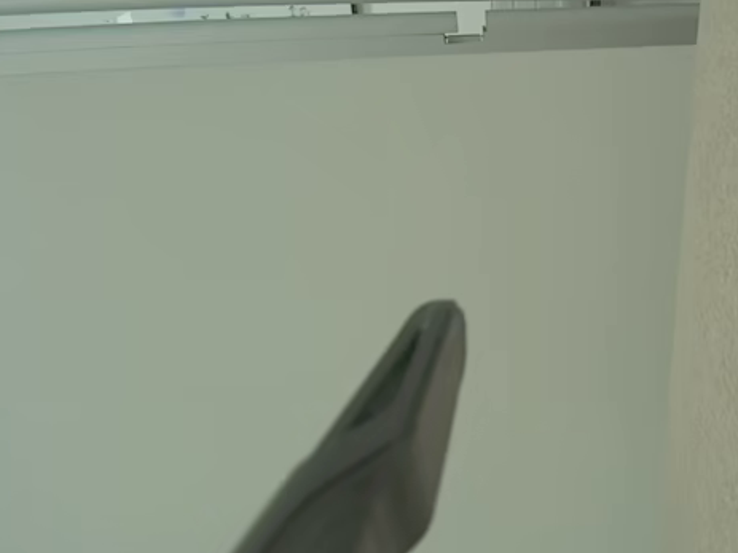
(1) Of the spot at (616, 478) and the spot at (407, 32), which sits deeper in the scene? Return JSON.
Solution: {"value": "spot at (616, 478)"}
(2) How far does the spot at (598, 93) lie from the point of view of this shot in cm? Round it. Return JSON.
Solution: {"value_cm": 66}
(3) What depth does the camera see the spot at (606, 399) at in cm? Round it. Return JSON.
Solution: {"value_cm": 81}
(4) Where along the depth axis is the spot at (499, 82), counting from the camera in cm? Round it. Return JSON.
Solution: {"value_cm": 67}
